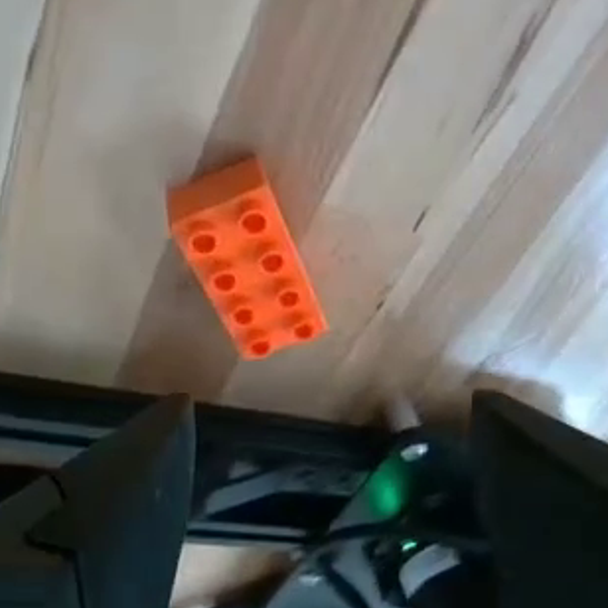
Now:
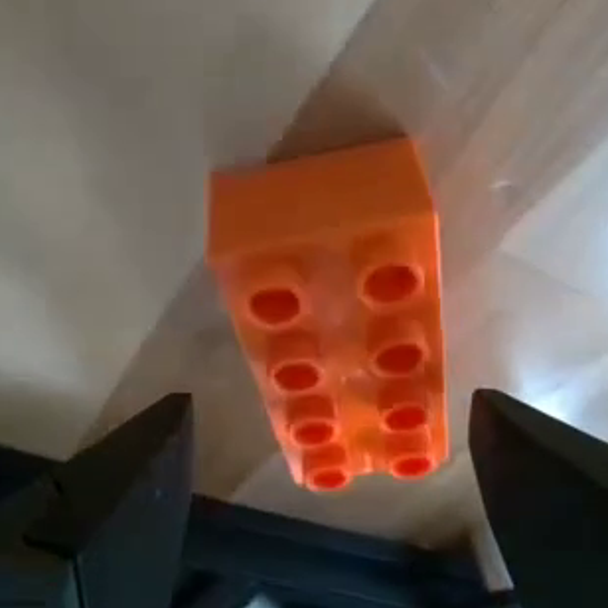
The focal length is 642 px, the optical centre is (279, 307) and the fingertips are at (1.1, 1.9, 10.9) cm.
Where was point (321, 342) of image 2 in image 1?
[232, 260]
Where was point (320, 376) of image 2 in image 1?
[237, 279]
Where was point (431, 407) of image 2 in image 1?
[302, 288]
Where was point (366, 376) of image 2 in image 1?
[260, 276]
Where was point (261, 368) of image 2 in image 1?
[207, 281]
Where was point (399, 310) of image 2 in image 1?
[263, 237]
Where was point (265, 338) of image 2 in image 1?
[203, 262]
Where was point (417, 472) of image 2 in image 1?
[309, 335]
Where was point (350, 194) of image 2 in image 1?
[231, 186]
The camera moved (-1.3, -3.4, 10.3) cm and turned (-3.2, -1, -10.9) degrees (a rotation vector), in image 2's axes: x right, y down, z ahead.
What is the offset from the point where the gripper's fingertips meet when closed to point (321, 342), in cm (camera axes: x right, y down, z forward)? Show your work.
Same point in image 1: (232, 260)
Lens distortion: small
Without the rotation = (232, 260) rotated by (3.2, 1, 10.9) degrees = (256, 217)
Disparity in y = 217 - 342 = -125 px
Pixels from centre = 217 - 307 = -90 px
Depth = (focal length × move down - pixels from centre × move ahead) / disparity = (642 × (-3.4) - (-90) × 10.3) / (-125) = (-2182.8 - (-927)) / (-125) = -1255.8 / (-125) = 10.0 cm
Right of the camera = (x - centre x) × depth / focal length = (321 - 279) × 10.0 / 642 = 0.7 cm
Down from the camera = (y - centre y) × depth / focal length = (342 - 307) × 10.0 / 642 = 0.5 cm
Offset = (right, down, depth) - fingertips = (0.7, 0.5, 10.0) - (1.1, 1.9, 10.9) = (-0.4, -1.4, -0.9) cm
Between the fingers? maybe
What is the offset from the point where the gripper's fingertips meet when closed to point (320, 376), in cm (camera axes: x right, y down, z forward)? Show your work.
Same point in image 1: (237, 279)
Lens distortion: small
Without the rotation = (237, 279) rotated by (3.2, 1, 10.9) degrees = (257, 237)
Disparity in y = 237 - 376 = -139 px
Pixels from centre = 237 - 307 = -70 px
Depth = (focal length × move down - pixels from centre × move ahead) / disparity = (642 × (-3.4) - (-70) × 10.3) / (-139) = (-2182.8 - (-721)) / (-139) = -1461.8 / (-139) = 10.5 cm
Right of the camera = (x - centre x) × depth / focal length = (320 - 279) × 10.5 / 642 = 0.7 cm
Down from the camera = (y - centre y) × depth / focal length = (376 - 307) × 10.5 / 642 = 1.1 cm
Offset = (right, down, depth) - fingertips = (0.7, 1.1, 10.5) - (1.1, 1.9, 10.9) = (-0.4, -0.8, -0.4) cm
Between the fingers? yes
